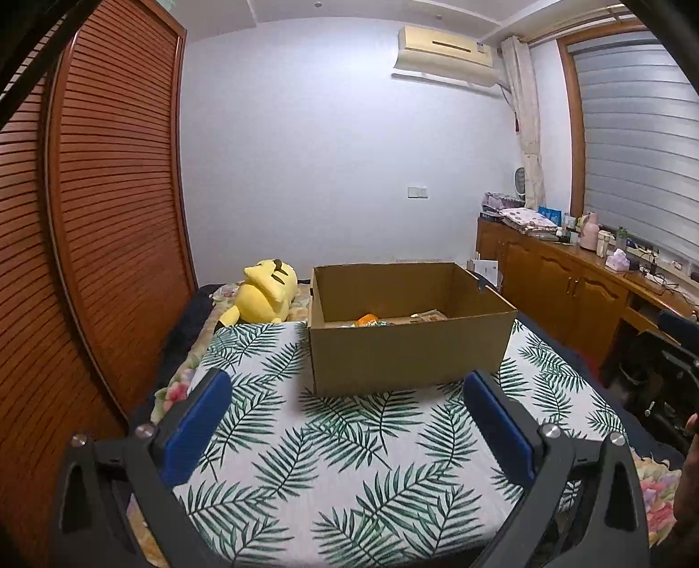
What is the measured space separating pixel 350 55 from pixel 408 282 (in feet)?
6.808

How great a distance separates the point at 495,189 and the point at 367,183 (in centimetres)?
117.9

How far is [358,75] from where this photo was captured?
170.1 centimetres

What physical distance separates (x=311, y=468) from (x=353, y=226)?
2.015 metres

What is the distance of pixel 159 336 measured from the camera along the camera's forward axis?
2.719 feet

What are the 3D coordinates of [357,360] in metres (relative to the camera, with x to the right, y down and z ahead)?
(0.011, 0.101, 0.357)

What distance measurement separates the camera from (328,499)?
229mm

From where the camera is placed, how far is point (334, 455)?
0.943 feet

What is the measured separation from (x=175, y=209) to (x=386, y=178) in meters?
1.557

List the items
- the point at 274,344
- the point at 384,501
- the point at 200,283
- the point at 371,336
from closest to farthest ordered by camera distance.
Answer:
the point at 384,501 < the point at 371,336 < the point at 274,344 < the point at 200,283

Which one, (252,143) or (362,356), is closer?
(362,356)

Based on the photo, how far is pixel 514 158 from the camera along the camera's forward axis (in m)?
2.057

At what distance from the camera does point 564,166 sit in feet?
4.837

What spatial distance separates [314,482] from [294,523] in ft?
0.192

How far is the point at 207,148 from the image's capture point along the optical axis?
69.73 inches

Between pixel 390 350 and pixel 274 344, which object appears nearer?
pixel 390 350

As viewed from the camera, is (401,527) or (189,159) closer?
(401,527)

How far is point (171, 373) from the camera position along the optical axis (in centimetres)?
67.0

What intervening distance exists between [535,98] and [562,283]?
1527 mm

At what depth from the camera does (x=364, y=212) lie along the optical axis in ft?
6.997

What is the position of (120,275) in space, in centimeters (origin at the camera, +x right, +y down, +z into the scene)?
(-69.1, -3.3, 62.6)

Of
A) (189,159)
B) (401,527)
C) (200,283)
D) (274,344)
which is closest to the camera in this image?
(401,527)

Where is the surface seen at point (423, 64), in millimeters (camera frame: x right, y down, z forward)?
(568, -1692, 1574)
